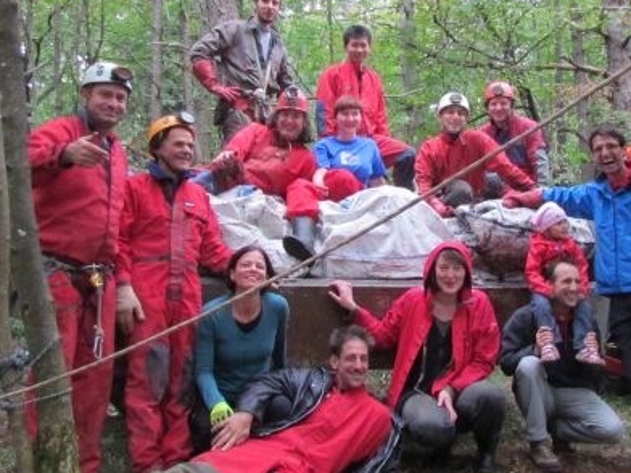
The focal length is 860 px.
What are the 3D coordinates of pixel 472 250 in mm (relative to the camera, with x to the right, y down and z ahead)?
(890, 77, 4832)

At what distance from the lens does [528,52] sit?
430 inches

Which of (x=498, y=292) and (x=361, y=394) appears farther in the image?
(x=498, y=292)

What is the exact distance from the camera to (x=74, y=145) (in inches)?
138

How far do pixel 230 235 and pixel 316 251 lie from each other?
46cm

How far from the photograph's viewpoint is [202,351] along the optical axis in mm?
4009

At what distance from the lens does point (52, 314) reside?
112 inches

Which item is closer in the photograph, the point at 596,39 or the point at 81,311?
the point at 81,311

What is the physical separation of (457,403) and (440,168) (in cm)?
219

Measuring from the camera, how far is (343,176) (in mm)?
5363

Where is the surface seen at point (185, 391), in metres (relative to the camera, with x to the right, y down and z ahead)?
(-0.60, 0.72, 4.03)

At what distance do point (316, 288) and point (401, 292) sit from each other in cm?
46

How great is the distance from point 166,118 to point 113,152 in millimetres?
299

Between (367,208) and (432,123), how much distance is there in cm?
874

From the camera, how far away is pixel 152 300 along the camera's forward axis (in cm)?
393

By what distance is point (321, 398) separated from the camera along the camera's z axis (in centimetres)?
400

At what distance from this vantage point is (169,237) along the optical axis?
402 centimetres

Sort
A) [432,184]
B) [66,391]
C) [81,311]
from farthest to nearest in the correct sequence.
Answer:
[432,184] > [81,311] > [66,391]

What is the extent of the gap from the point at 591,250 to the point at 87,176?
290 centimetres

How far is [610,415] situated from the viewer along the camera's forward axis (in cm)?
432

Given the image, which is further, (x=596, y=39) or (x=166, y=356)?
(x=596, y=39)

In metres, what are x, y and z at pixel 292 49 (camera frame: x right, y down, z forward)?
(-0.48, -3.93, 18.22)

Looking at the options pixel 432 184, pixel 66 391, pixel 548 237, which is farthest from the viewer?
pixel 432 184
